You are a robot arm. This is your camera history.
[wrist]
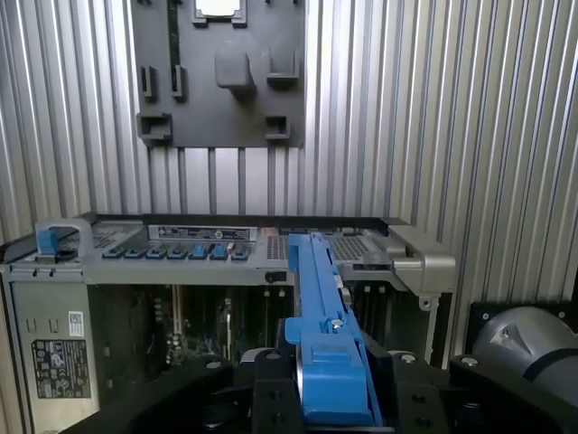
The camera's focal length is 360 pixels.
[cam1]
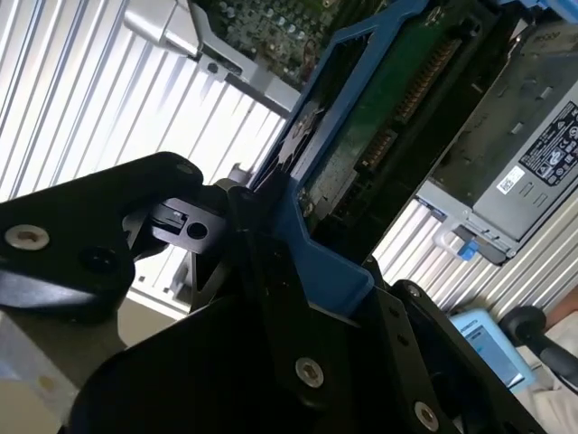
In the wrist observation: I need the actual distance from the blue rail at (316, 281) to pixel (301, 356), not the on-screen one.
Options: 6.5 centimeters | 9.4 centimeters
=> 6.5 centimeters
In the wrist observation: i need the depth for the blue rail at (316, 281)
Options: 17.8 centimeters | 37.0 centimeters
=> 17.8 centimeters
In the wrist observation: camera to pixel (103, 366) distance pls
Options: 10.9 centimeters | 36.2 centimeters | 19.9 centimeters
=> 36.2 centimeters
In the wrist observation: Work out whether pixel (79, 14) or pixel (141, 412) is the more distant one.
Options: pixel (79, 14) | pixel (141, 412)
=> pixel (79, 14)
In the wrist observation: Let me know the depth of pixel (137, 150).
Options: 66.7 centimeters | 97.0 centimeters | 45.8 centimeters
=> 45.8 centimeters
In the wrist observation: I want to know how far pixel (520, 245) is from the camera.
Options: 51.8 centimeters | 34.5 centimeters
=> 51.8 centimeters
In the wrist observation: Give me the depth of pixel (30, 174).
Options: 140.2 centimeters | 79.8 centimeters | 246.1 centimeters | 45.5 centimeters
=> 45.5 centimeters
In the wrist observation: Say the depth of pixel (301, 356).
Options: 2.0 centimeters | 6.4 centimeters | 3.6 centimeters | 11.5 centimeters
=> 11.5 centimeters
